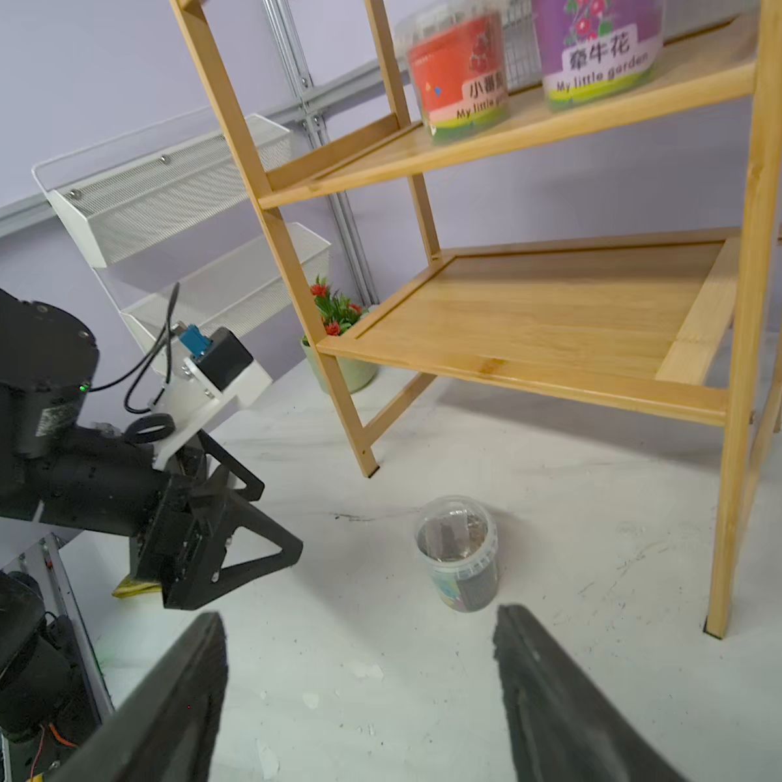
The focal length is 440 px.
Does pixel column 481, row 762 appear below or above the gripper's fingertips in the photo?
Below
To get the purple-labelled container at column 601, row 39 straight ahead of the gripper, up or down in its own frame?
Up
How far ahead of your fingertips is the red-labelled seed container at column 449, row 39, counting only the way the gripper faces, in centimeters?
24.9cm
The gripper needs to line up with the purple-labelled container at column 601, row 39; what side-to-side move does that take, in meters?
Right: 0.113m
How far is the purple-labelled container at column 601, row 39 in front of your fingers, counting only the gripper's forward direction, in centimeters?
19.0cm
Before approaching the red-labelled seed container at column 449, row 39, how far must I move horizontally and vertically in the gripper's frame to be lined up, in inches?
Right: 2.0in and up: 5.5in
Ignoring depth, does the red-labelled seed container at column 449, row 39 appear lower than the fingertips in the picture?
No
